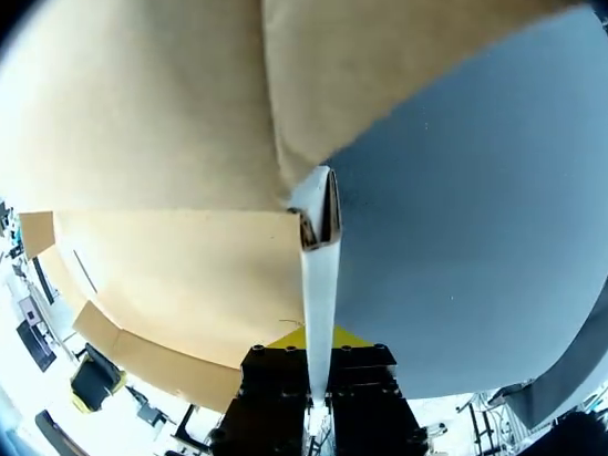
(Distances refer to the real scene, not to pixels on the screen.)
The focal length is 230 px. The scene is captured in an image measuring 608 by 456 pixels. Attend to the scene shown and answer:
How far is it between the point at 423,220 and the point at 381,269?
0.05m

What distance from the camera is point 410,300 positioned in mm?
170

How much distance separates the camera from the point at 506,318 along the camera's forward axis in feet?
0.51

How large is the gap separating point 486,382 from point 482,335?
0.12m

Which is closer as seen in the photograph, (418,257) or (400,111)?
(400,111)

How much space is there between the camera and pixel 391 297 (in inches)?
6.80

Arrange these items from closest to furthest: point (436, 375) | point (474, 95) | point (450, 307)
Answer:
1. point (474, 95)
2. point (450, 307)
3. point (436, 375)

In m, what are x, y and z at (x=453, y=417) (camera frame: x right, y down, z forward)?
(1.372, 1.768, 1.281)

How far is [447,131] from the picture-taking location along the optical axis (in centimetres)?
12.6

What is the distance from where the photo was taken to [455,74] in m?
0.11

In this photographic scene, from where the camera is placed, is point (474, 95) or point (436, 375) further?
point (436, 375)

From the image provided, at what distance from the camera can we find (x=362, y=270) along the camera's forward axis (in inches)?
6.71

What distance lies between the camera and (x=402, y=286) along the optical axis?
16.8 cm

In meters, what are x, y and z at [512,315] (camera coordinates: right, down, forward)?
(0.212, 0.087, 0.154)

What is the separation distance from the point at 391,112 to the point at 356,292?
0.14 metres

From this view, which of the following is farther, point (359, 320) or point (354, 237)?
point (359, 320)

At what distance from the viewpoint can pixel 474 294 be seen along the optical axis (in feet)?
0.51

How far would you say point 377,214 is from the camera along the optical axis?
15.5 cm

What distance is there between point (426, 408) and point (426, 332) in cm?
197.0

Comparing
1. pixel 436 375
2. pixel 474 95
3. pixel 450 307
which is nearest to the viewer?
pixel 474 95

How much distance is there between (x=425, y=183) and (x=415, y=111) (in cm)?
5.0

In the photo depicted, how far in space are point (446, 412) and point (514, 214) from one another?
2.24 metres

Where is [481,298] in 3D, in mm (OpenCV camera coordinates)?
(157, 61, 156)
